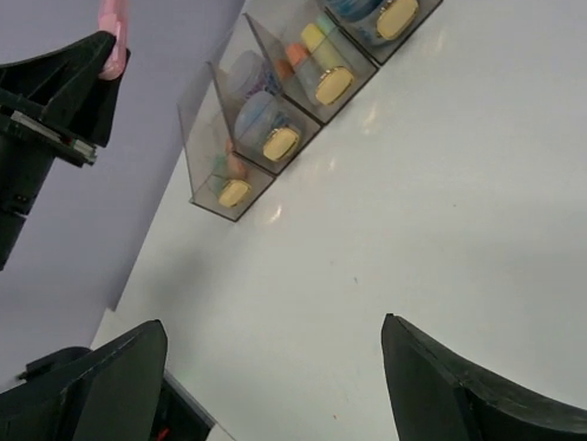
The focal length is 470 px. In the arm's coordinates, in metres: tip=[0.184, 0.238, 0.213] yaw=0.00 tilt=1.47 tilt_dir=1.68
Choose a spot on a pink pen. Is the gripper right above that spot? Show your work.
Pink pen: pixel (115, 18)
Where the gripper would land: (526, 424)
Gap right in the image ≈ -0.138 m
Gap up in the image ≈ 0.293 m
Image right, in the arm's axes = (cos(yaw), sin(yaw)) = (cos(0.00), sin(0.00)) = (1.000, 0.000)
Image up, in the arm's axes = (-sin(yaw), cos(yaw)) = (0.000, 1.000)
Move = gap right × image right + gap up × image up = -0.138 × (1.000, 0.000) + 0.293 × (0.000, 1.000) = (-0.138, 0.293) m
Target = tip + move = (0.184, 0.238) + (-0.138, 0.293) = (0.046, 0.531) m
Distance to move = √((-0.138)² + 0.293²) = 0.324 m
Lined up (within 0.02 m)? 0.324 ≥ 0.02, so no
